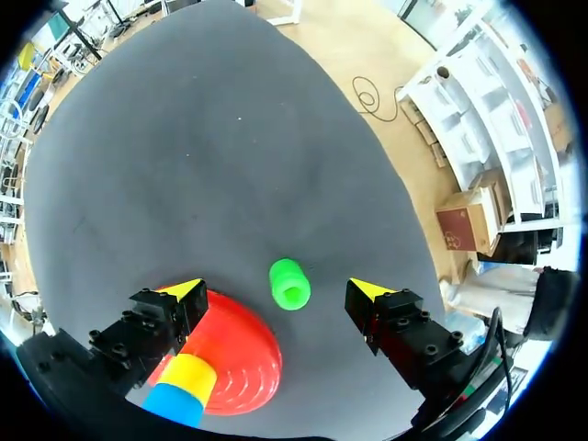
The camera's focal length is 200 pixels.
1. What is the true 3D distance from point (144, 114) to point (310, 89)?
approximately 19.5cm
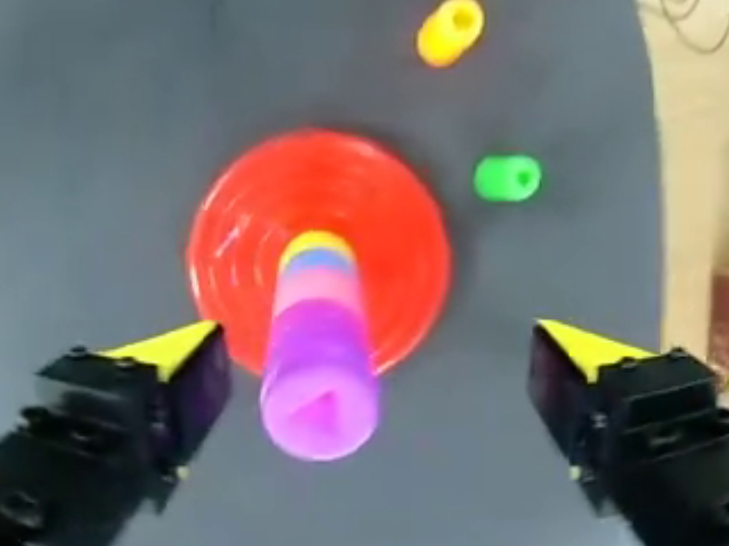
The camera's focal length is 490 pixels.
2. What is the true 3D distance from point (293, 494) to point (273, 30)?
approximately 35.3cm
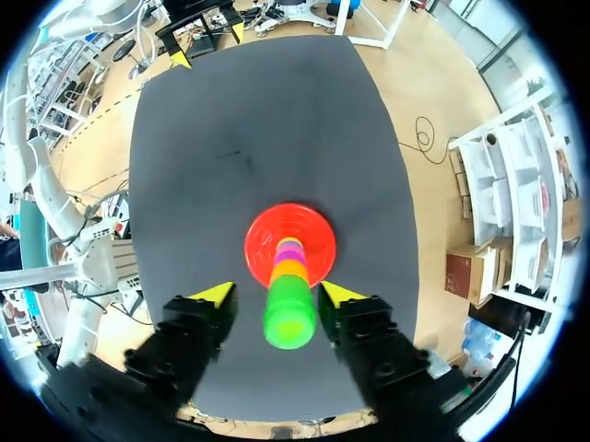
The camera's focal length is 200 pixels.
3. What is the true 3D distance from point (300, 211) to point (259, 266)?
approximately 12.9cm
